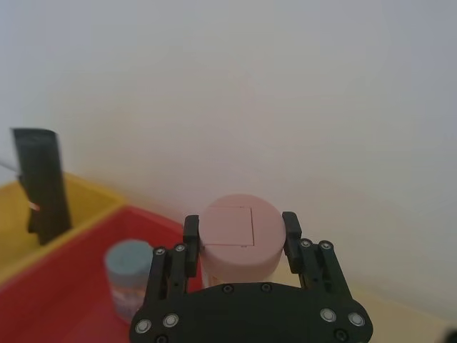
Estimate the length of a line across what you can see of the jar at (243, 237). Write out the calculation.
Physical size ≈ 4.7 cm
Opposite edges: (201, 242), (285, 234)
Size in the image = √((285 - 201)² + (242 - 234)²) = 84 px
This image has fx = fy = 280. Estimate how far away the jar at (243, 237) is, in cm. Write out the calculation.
Distance from the camera = focal length · physical size / size in the image = 280 · 4.7 / 84 = 15.7 cm
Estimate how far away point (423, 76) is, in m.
0.206
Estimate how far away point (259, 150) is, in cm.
30.9
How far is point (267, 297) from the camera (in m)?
0.109
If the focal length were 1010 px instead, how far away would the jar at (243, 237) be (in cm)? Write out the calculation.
Distance from the camera = focal length · physical size / size in the image = 1010 · 4.7 / 84 = 56.5 cm
